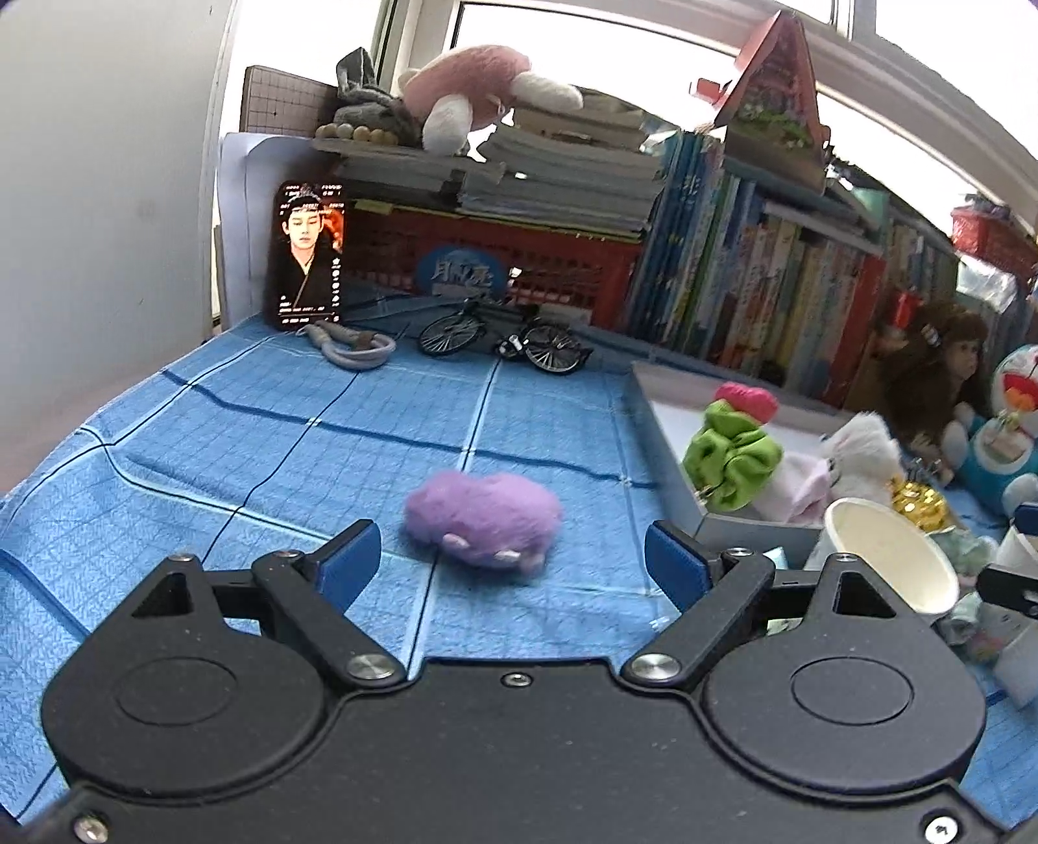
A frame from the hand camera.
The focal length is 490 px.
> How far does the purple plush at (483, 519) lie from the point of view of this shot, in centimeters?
Its depth is about 21.9 cm.
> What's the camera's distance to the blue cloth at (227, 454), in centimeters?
26.3 cm from the camera.
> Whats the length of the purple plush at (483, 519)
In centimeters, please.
Roughly 7.9 cm at its longest.
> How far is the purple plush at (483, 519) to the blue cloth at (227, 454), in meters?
Close to 0.172 m.
